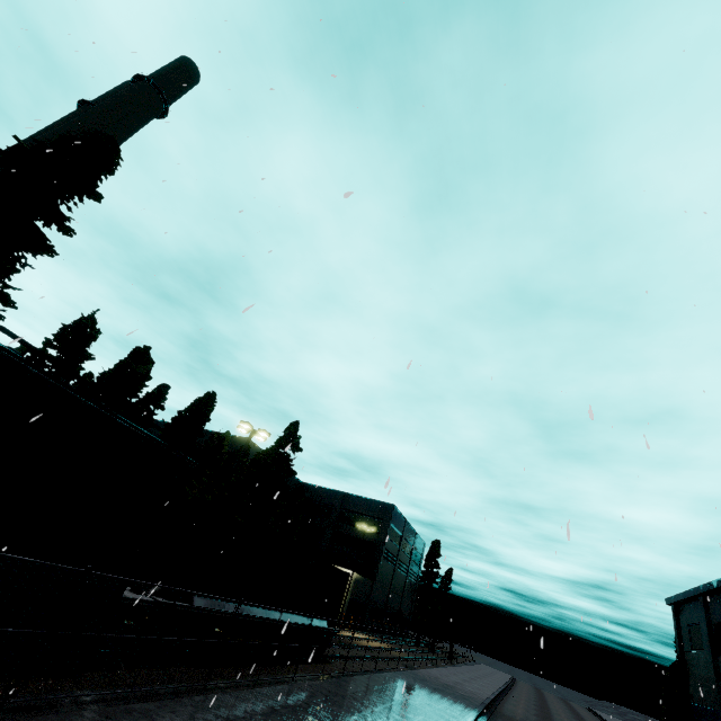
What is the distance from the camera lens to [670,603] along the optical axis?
1889 inches

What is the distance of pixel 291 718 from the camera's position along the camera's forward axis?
996 centimetres

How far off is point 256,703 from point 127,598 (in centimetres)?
474

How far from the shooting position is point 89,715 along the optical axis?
21.7ft

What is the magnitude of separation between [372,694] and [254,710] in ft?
28.8

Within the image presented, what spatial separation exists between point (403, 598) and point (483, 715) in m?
41.4

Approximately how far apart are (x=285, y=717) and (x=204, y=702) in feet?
8.01

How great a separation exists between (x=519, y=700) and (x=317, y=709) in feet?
126

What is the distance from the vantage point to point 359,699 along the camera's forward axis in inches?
564

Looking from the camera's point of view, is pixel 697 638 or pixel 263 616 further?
pixel 697 638

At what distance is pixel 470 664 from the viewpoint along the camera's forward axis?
189ft

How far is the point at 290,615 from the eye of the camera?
1558cm

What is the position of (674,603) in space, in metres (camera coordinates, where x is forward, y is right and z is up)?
(47.41, 41.26, -31.93)

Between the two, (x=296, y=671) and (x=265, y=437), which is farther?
(x=265, y=437)

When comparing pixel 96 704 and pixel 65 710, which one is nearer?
pixel 65 710

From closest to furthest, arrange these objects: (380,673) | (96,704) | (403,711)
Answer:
(96,704), (403,711), (380,673)

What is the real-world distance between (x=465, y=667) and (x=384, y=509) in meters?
21.3

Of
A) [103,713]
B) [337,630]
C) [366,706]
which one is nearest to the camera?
[103,713]

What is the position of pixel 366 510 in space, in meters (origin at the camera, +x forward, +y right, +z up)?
(52.62, 0.90, -21.95)

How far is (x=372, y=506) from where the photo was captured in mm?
52781

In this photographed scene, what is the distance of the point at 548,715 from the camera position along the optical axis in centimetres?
3269

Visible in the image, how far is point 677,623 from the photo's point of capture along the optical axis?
47.1 m

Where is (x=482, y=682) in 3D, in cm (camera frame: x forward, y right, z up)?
(3694, 1252, -3296)
